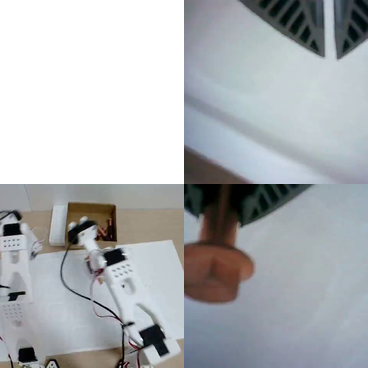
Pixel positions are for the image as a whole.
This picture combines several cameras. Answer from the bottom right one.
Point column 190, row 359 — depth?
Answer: 23.8 cm
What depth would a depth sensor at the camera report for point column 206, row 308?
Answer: 23.3 cm
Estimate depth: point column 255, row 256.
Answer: 22.8 cm
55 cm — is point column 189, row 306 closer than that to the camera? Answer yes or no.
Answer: yes
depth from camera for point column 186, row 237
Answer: 22.9 cm
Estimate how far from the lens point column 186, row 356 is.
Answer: 23.8 cm
